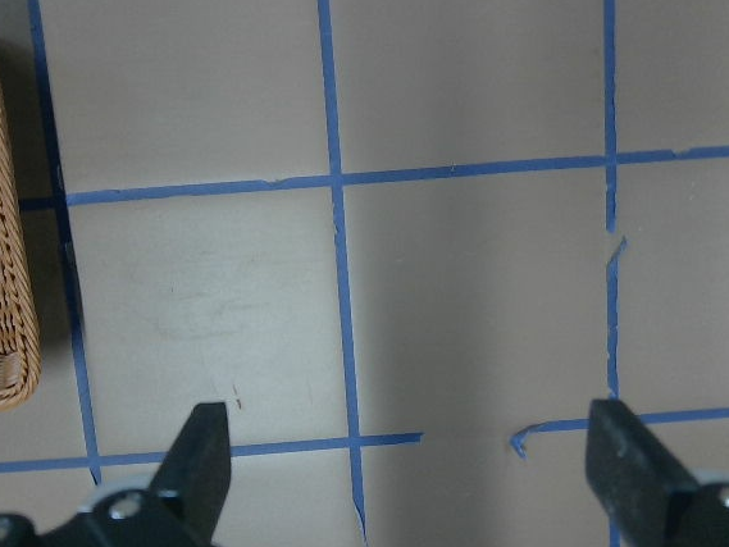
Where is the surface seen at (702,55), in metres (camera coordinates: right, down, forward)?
(0.287, -0.185, 0.506)

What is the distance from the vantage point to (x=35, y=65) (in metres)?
0.497

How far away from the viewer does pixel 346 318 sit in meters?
0.535

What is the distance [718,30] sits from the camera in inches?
19.78

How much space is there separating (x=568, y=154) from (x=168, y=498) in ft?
1.578

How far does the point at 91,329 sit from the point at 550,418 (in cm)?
42.2

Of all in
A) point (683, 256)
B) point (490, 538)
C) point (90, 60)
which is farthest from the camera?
point (490, 538)

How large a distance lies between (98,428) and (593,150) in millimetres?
506

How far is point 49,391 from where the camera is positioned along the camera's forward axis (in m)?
0.540

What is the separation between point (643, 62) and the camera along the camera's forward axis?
1.659 ft

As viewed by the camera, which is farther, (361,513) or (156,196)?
(361,513)

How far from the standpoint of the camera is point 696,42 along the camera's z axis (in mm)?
504

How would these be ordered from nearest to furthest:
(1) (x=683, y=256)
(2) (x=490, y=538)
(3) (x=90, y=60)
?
(3) (x=90, y=60)
(1) (x=683, y=256)
(2) (x=490, y=538)

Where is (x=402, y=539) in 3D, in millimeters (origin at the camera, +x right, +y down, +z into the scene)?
(36, 252, 567)

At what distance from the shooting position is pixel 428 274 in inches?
20.86

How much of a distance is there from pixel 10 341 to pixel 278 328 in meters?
0.231

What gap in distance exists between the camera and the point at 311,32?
49.7 centimetres

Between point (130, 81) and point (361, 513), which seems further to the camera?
point (361, 513)

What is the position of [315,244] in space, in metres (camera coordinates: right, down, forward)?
(-0.043, -0.026, 0.524)

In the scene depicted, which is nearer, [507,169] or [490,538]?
[507,169]

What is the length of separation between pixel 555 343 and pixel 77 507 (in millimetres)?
466

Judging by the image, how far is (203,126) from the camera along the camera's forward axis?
0.507m

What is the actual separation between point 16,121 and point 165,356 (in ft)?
0.778
